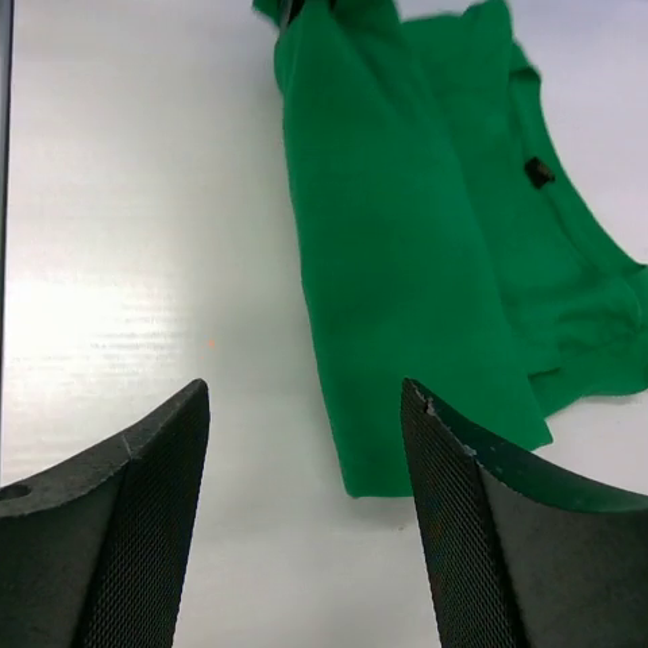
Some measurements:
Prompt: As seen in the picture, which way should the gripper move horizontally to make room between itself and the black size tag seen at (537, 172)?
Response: left

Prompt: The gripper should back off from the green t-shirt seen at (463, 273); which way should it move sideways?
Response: left

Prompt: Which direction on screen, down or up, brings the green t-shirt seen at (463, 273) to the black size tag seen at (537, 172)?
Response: up

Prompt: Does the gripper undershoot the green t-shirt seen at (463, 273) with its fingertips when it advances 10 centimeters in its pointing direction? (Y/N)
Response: N

